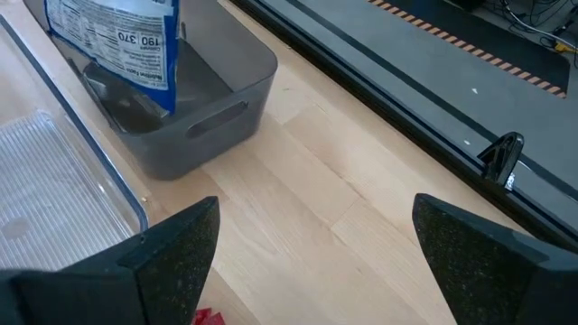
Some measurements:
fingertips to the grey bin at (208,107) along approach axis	11.9 centimetres
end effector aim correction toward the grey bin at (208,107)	left 7.0 centimetres and up 1.6 centimetres
